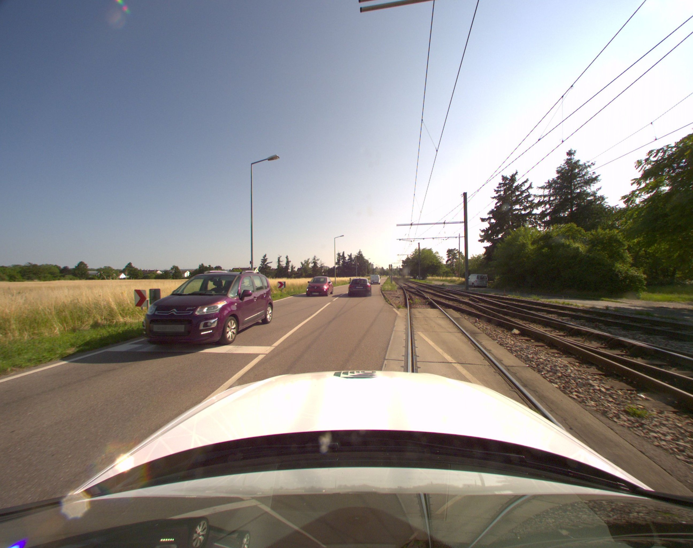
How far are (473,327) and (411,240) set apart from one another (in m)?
22.9

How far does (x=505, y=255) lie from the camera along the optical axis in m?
29.6

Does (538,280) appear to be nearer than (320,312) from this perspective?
No

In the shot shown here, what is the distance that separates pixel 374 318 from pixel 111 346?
6.93 metres

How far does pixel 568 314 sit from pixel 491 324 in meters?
4.10

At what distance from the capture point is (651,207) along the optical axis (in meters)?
13.9

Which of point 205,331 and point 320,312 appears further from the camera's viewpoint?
point 320,312

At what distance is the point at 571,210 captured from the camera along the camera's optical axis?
136 ft

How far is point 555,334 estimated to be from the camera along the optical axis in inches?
292

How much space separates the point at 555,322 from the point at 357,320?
675 centimetres

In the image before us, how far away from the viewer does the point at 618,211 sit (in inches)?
1328

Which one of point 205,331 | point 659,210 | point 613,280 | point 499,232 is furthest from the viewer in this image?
point 499,232

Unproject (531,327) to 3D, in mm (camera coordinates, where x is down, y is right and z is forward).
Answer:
(1599, 5345, 7714)

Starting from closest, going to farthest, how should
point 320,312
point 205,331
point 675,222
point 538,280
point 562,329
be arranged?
point 205,331 → point 562,329 → point 320,312 → point 675,222 → point 538,280

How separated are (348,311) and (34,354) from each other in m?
8.72

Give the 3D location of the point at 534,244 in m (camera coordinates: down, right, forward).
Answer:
(-2.76, 18.16, 25.77)

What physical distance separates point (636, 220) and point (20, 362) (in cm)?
2395

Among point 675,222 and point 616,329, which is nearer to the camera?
point 616,329

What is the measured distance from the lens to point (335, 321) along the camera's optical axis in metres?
8.60

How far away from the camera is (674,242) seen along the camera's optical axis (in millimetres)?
12514

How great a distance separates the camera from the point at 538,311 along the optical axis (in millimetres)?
11978

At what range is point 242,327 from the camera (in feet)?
21.2

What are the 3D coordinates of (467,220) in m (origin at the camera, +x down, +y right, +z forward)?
(-5.64, 12.87, 28.70)
